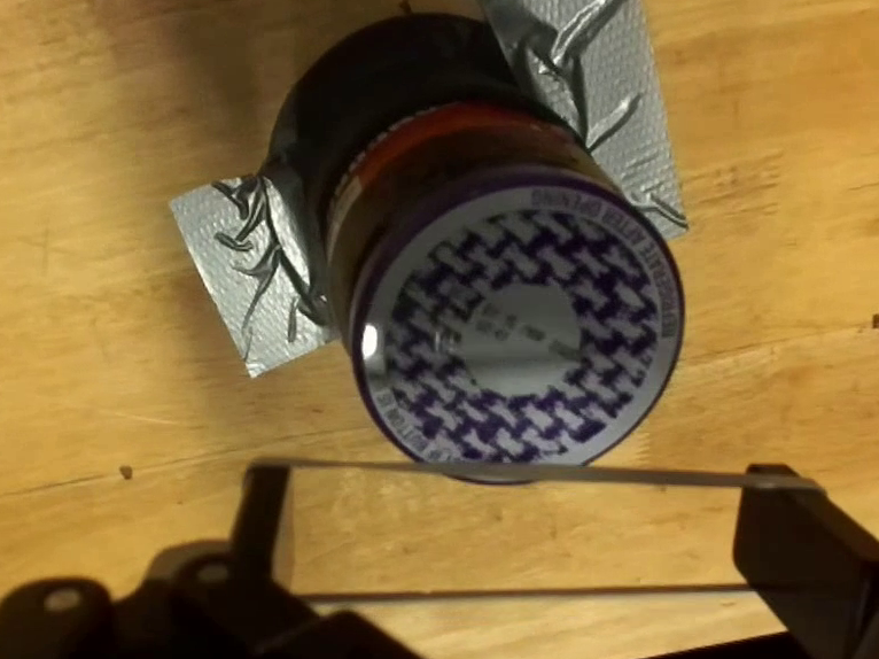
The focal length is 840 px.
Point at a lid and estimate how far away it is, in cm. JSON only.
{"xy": [516, 309], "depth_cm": 16.4}
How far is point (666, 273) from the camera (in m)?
0.162
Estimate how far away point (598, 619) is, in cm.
39.2
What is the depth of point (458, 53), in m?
0.261
